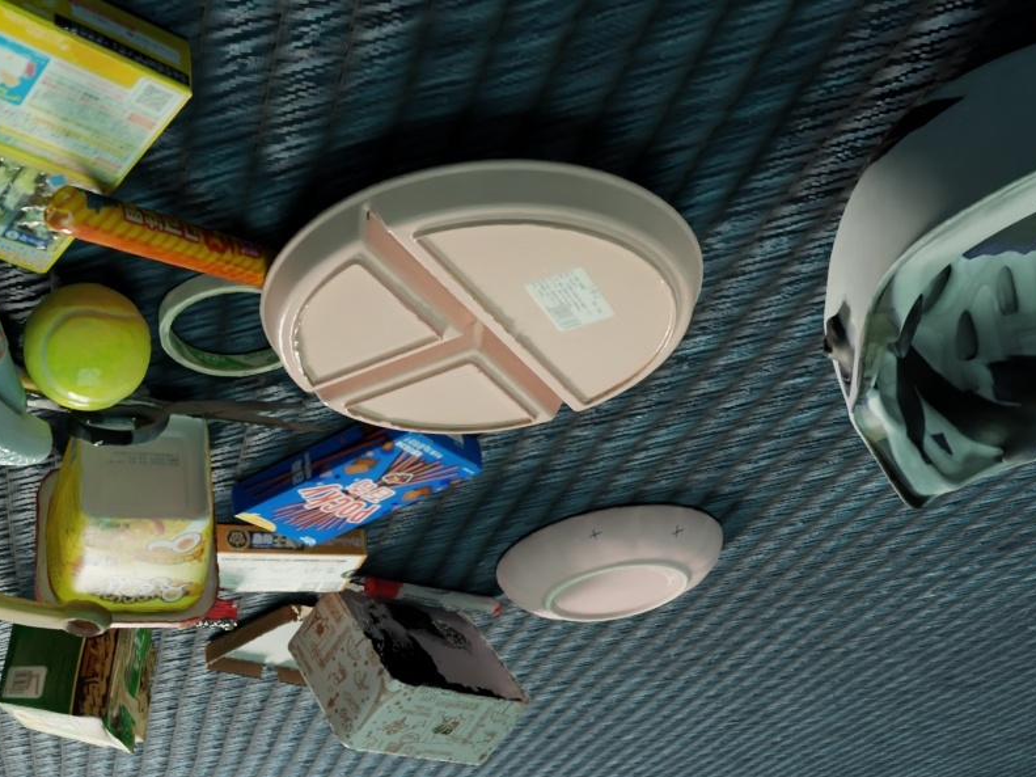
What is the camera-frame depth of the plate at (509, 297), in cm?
62.6
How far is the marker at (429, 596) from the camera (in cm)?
105.0
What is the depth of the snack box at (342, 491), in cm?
82.7
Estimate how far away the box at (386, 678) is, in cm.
107.1
